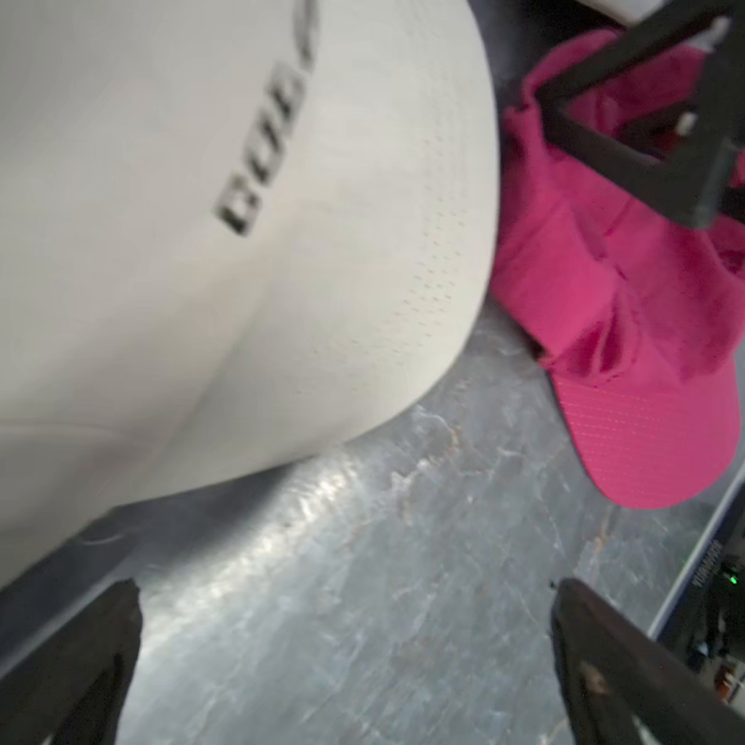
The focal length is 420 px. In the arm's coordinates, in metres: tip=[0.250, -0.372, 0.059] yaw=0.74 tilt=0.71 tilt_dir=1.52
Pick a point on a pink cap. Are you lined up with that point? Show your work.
Pink cap: at (636, 296)
Where the gripper would land if it went straight down: (266, 539)
Offset right in the image ~ 0.188 m
Offset up in the image ~ 0.084 m
Image right, in the arm's axes = (cos(yaw), sin(yaw)) = (cos(0.74), sin(0.74)) = (0.738, 0.674)
Image up, in the arm's axes = (-sin(yaw), cos(yaw)) = (-0.674, 0.738)
Move = offset right * image right + offset up * image up = 0.188 * (0.738, 0.674) + 0.084 * (-0.674, 0.738) = (0.082, 0.189) m
New position = tip + move = (0.250, -0.372) + (0.082, 0.189) = (0.332, -0.183) m
Distance to move = sqrt(0.082**2 + 0.189**2) = 0.206 m
Lined up (within 0.02 m)? 0.206 >= 0.02, so no
